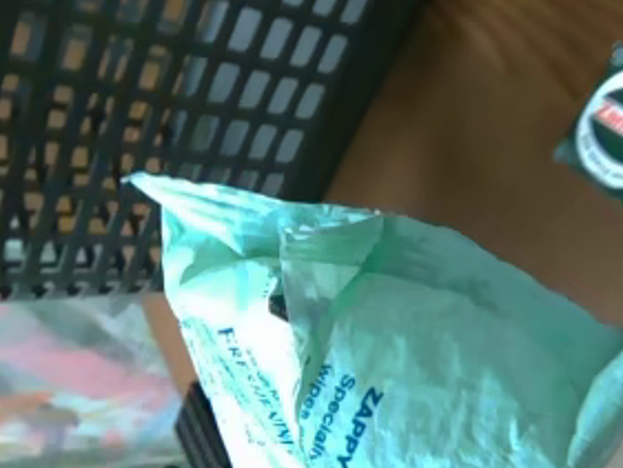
Let me know the depth of point (335,373). [cm] Answer: 8.6 cm.
closest to cam between point (570,440) and point (413,12)? Answer: Point (570,440).
what depth is point (131,129) at
[cm] Answer: 47.2 cm.
